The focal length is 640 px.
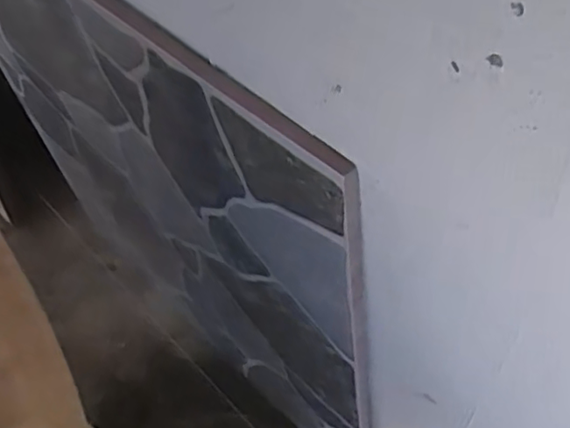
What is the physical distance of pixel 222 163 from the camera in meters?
0.29

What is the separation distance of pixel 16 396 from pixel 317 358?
0.682ft

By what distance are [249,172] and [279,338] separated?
0.576ft

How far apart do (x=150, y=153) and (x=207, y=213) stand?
4.9 centimetres

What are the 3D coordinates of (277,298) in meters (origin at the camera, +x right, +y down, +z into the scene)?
(-0.003, 0.048, 0.364)

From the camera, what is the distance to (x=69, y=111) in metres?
0.47

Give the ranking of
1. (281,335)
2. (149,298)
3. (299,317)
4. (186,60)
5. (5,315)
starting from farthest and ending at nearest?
(149,298) > (281,335) > (299,317) > (186,60) > (5,315)

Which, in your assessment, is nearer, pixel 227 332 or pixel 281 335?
pixel 281 335

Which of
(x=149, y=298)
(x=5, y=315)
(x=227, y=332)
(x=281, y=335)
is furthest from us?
(x=149, y=298)

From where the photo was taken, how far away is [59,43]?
0.37 meters

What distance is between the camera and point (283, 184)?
0.26m

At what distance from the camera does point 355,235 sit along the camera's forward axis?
0.25m

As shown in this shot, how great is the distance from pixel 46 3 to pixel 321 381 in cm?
26.4

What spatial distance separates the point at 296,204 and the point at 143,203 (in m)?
0.24

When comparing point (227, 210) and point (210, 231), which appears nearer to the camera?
point (227, 210)

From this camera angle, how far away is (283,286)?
0.34m

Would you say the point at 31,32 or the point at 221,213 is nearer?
the point at 221,213

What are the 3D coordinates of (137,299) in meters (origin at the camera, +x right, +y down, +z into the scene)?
(-0.149, 0.088, 0.685)

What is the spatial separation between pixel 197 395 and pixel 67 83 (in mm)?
302

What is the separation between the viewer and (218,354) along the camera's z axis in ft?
2.05

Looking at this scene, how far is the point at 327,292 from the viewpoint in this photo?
0.29m

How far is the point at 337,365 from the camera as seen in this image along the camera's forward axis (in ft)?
1.16

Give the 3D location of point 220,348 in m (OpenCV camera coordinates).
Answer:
(-0.060, 0.129, 0.626)
